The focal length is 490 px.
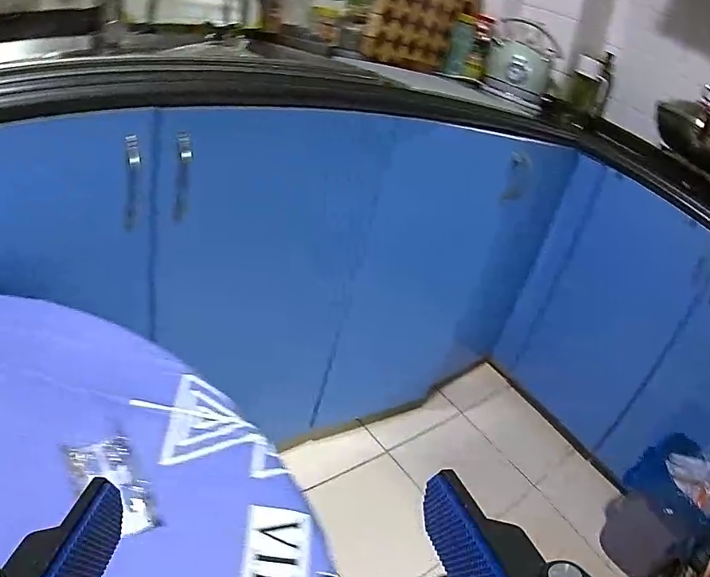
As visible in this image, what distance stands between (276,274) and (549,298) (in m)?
0.90

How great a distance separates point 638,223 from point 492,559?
123.5cm

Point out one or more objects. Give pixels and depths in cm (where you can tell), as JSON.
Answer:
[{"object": "blue liner", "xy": [664, 511], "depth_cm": 86.4}, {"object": "clear plastic wrapper", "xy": [111, 475]}]

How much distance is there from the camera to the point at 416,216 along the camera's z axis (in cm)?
85.1

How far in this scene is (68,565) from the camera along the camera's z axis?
0.07 metres

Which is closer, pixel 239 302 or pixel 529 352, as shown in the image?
pixel 239 302

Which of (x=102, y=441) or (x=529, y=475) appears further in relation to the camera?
(x=529, y=475)

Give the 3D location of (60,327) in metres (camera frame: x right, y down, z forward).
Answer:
(-0.244, 0.028, 0.354)

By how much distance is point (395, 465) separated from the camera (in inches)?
42.79

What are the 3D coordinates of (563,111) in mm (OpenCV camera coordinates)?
(698, -590, 1439)

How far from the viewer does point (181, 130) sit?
499 mm

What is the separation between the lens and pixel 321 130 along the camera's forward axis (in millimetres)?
627

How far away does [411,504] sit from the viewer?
100.2cm

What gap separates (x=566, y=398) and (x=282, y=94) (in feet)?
3.83

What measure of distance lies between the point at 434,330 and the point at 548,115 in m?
0.82

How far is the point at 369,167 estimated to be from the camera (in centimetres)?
72.2

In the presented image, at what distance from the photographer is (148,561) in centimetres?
22.0

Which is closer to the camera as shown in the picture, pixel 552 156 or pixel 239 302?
pixel 239 302
